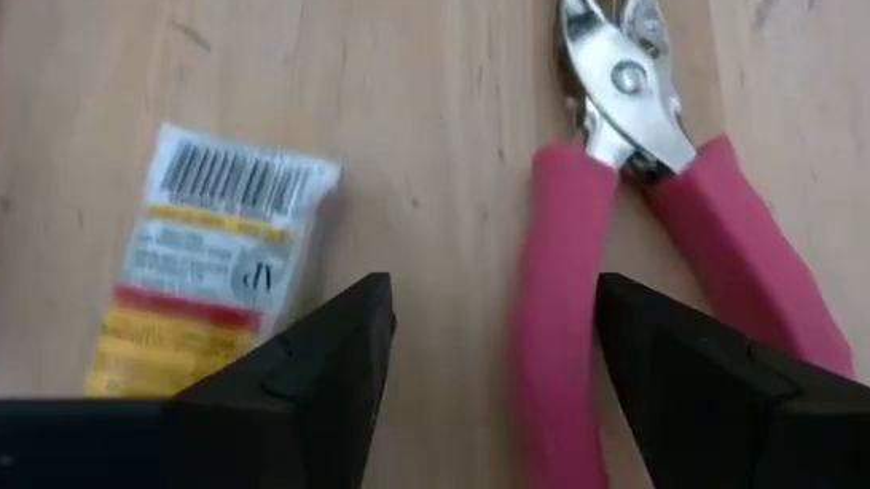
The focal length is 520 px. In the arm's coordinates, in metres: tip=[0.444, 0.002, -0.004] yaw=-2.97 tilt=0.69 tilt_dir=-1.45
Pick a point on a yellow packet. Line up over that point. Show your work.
Yellow packet: at (209, 257)
Going straight down, the gripper lands at: (492, 294)
Gap right in the picture ≈ -0.049 m
Gap up in the picture ≈ 0.001 m
Picture right, in the arm's axes = (cos(yaw), sin(yaw)) = (cos(-2.97), sin(-2.97)) = (-0.985, -0.171)
Picture up, in the arm's axes = (-sin(yaw), cos(yaw)) = (0.171, -0.985)
Move = gap right * picture right + gap up * picture up = -0.049 * (-0.985, -0.171) + 0.001 * (0.171, -0.985) = (0.048, 0.007) m
New position = tip + move = (0.444, 0.002) + (0.048, 0.007) = (0.492, 0.009) m
Length of the move = sqrt(0.048^2 + 0.007^2) = 0.049 m
Lined up already (within 0.02 m)? 0.049 >= 0.02, so no
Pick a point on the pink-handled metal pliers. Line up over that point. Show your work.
Pink-handled metal pliers: at (568, 234)
Going straight down, the gripper lands at: (492, 294)
Gap right in the picture ≈ 0.012 m
Gap up in the picture ≈ 0.008 m
Picture right, in the arm's axes = (cos(yaw), sin(yaw)) = (cos(-2.97), sin(-2.97)) = (-0.985, -0.171)
Picture up, in the arm's axes = (-sin(yaw), cos(yaw)) = (0.171, -0.985)
Move = gap right * picture right + gap up * picture up = 0.012 * (-0.985, -0.171) + 0.008 * (0.171, -0.985) = (-0.010, -0.010) m
New position = tip + move = (0.444, 0.002) + (-0.010, -0.010) = (0.434, -0.008) m
Length of the move = sqrt((-0.010)^2 + (-0.010)^2) = 0.014 m
Lined up already (within 0.02 m)? 0.014 < 0.02, so yes
